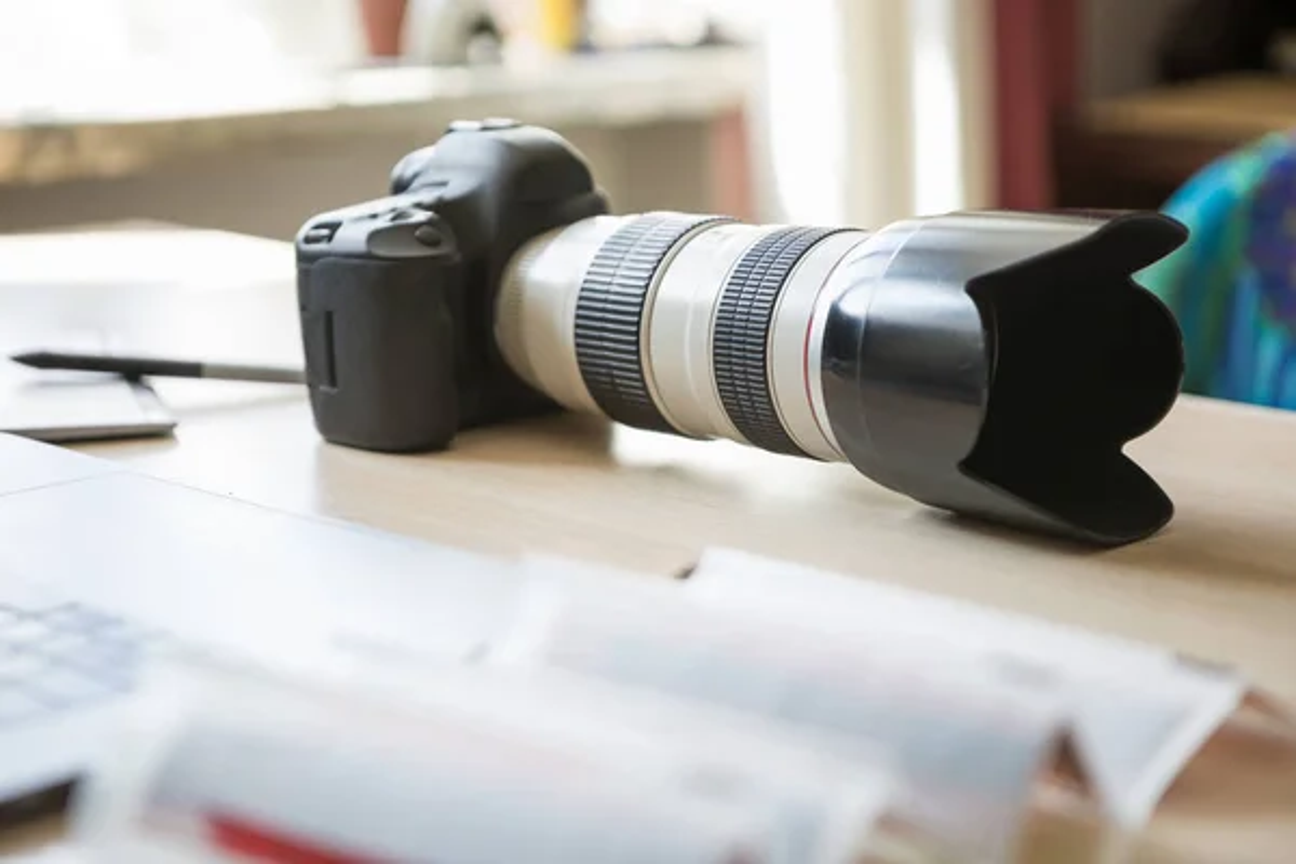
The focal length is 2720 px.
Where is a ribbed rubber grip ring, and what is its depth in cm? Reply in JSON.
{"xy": [754, 335], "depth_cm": 109.2}
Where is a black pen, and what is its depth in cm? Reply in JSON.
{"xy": [158, 368], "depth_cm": 128.0}
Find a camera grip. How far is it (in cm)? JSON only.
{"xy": [381, 353], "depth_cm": 116.2}
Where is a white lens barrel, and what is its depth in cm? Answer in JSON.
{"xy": [681, 327], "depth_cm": 112.9}
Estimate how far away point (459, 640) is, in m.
0.921
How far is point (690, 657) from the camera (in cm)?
85.7
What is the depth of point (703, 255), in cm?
114.2
